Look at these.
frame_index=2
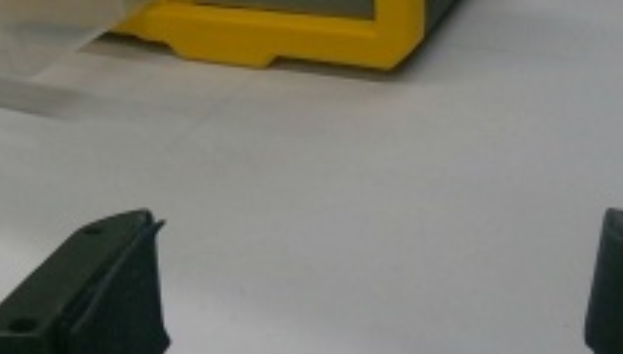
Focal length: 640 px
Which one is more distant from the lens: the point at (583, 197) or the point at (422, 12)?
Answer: It's the point at (422, 12).
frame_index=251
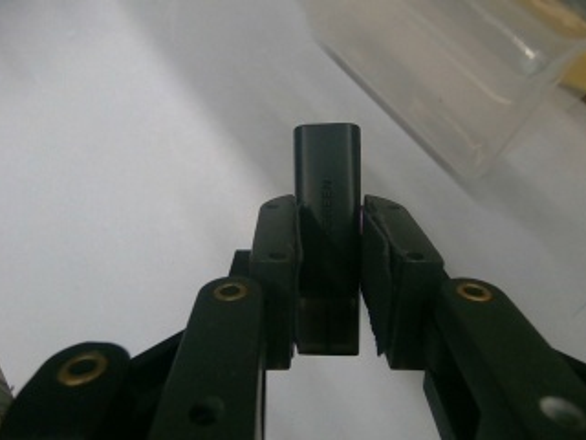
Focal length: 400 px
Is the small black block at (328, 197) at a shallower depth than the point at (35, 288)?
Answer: yes
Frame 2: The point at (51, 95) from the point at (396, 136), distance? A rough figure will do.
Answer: Around 17 cm, point to point.
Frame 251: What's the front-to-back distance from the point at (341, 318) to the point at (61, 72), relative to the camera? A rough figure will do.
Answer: Around 14 cm, I think.
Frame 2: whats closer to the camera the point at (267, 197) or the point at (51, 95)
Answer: The point at (267, 197) is closer.
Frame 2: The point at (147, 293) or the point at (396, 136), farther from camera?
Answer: I'd go with the point at (396, 136).
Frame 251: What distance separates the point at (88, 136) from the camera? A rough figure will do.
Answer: 21 cm, roughly.
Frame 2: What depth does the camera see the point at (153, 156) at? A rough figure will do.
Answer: Maybe 26 cm.
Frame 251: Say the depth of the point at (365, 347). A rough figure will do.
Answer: Close to 17 cm.
